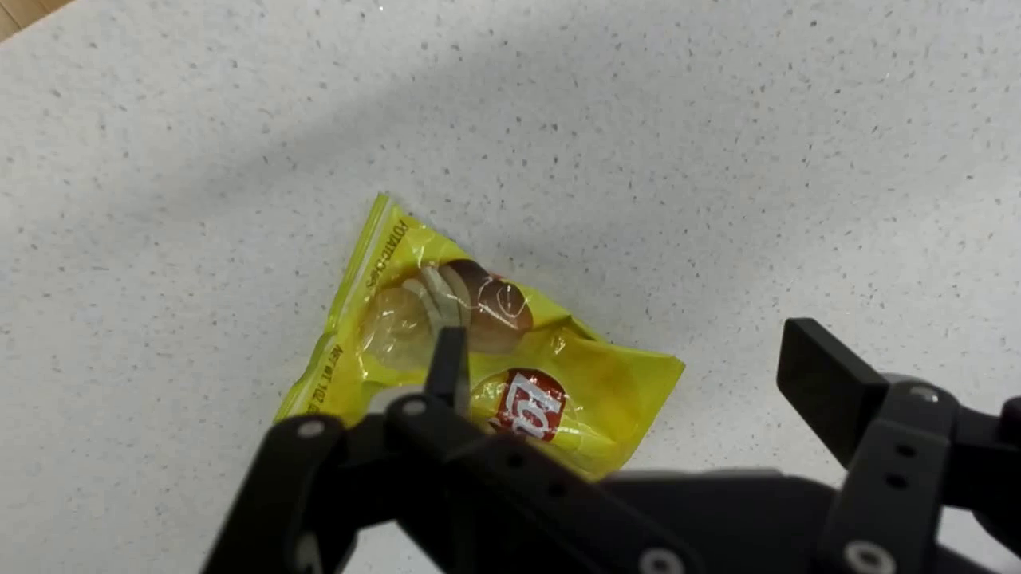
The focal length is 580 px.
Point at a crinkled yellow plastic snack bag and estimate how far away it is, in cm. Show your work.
Pixel: (569, 389)
Edge pixels: (332, 307), (635, 447)
Span in pixels = √((635 - 332)² + (447 - 307)²) = 334 px
True span ≈ 15.7 cm
Depth = focal length × true span / span in pixels = 580 × 15.7 / 334 = 27.3 cm
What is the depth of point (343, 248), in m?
0.260
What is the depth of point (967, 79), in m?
0.252
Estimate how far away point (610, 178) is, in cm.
26.0
